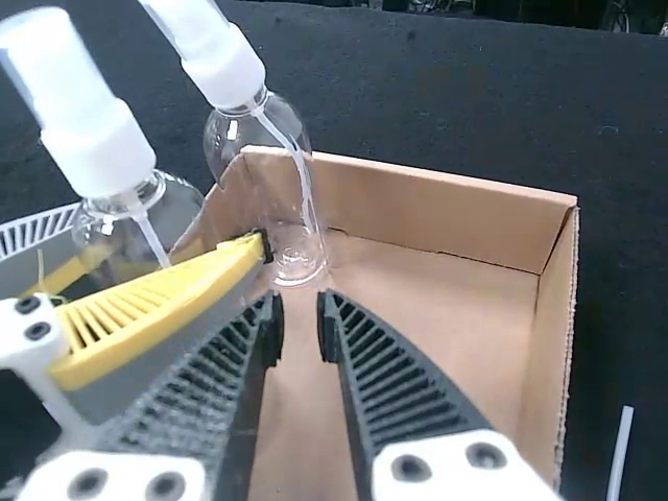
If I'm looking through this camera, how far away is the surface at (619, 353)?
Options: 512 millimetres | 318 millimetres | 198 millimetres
198 millimetres
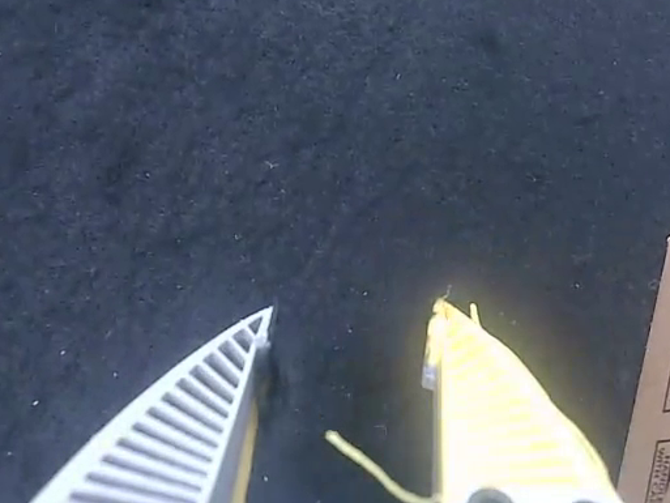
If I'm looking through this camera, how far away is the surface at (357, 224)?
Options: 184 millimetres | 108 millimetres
184 millimetres
